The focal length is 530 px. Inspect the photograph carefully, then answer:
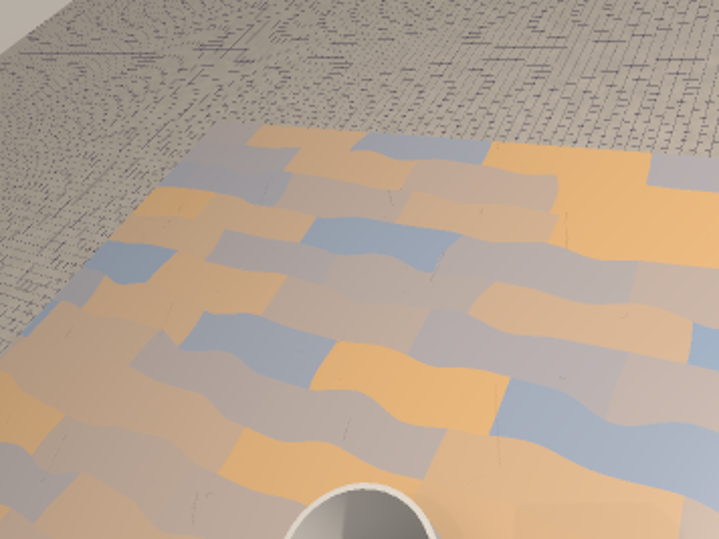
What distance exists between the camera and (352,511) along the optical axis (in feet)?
0.849

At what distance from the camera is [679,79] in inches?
74.04

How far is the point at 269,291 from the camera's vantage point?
493mm

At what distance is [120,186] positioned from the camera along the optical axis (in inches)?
100.37

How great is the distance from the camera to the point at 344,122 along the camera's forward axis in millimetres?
2352

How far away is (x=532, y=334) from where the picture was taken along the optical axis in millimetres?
375

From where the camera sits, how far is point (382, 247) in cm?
48.6

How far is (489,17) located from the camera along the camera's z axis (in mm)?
2579

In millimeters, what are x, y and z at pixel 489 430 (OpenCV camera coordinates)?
(88, 109, 335)

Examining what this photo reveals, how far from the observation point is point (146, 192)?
244.8cm
